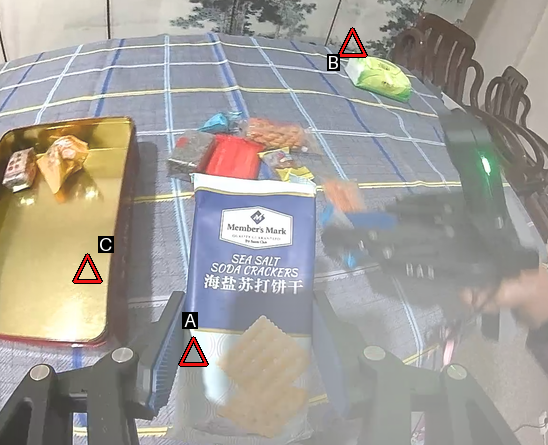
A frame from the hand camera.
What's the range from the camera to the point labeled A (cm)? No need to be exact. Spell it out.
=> Ten centimetres
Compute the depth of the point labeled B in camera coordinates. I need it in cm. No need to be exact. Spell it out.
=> One hundred twenty-six centimetres
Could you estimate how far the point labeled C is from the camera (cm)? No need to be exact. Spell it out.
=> Twenty-two centimetres
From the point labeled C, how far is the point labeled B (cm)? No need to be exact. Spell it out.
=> One hundred fifty-four centimetres
